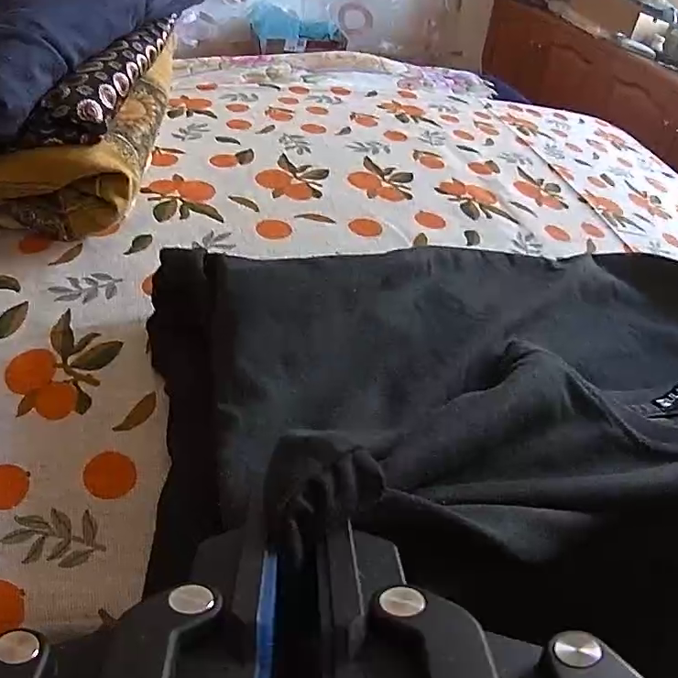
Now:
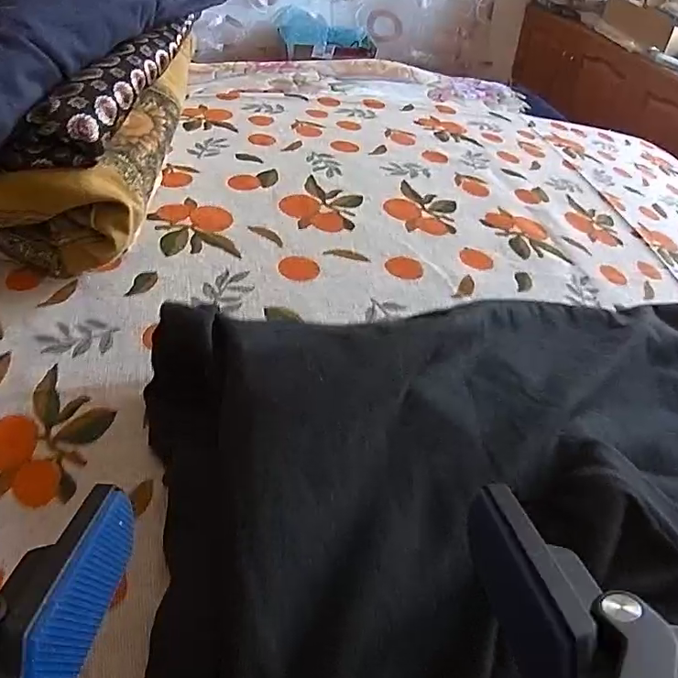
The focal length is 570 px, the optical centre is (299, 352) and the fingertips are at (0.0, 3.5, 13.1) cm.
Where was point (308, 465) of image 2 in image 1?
[282, 365]
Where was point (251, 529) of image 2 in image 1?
[239, 410]
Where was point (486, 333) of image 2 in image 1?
[432, 269]
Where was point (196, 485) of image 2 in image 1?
[192, 392]
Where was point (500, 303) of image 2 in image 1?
[446, 249]
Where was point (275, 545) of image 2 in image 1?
[257, 430]
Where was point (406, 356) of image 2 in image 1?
[361, 280]
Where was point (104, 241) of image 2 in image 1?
[107, 207]
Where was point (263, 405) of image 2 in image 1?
[246, 320]
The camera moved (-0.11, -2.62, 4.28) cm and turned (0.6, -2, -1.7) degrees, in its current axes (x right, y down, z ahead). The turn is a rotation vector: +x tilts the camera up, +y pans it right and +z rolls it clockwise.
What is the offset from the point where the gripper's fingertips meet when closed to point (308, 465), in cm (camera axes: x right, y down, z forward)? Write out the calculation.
Match in image 1: (282, 365)
Lens distortion: small
Corrected for the turn = (282, 365) rotated by (-0.6, 2, 1.7) degrees = (301, 371)
Shift in y = 371 - 465 = -94 px
Pixels from centre = 371 - 352 = 19 px
Depth = (focal length * move down - pixels from centre * move ahead) / shift = (570 * (-2.62) - 19 * 4.28) / (-94) = (-1493.4 - 81.32) / (-94) = -1574.72 / (-94) = 16.8 cm
Right of the camera = (x - centre x) * depth / focal length = (308 - 299) * 16.8 / 570 = 0.3 cm
Down from the camera = (y - centre y) * depth / focal length = (465 - 352) * 16.8 / 570 = 3.3 cm
From the fingertips = (right, down, depth) - fingertips = (0.3, 3.3, 16.8) - (0.0, 3.5, 13.1) = (0.3, -0.2, 3.7) cm
Would closing now pinch that exact spot? no
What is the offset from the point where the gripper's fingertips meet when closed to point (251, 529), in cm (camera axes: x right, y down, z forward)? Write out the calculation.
Match in image 1: (239, 410)
Lens distortion: small
Corrected for the turn = (239, 410) rotated by (-0.6, 2, 1.7) degrees = (257, 414)
Shift in y = 414 - 529 = -115 px
Pixels from centre = 414 - 352 = 62 px
Depth = (focal length * move down - pixels from centre * move ahead) / shift = (570 * (-2.62) - 62 * 4.28) / (-115) = (-1493.4 - 265.36) / (-115) = -1758.76 / (-115) = 15.3 cm
Right of the camera = (x - centre x) * depth / focal length = (251 - 299) * 15.3 / 570 = -1.3 cm
Down from the camera = (y - centre y) * depth / focal length = (529 - 352) * 15.3 / 570 = 4.8 cm
From the fingertips = (right, down, depth) - fingertips = (-1.3, 4.8, 15.3) - (0.0, 3.5, 13.1) = (-1.3, 1.3, 2.2) cm
Would closing now pinch that exact spot? no
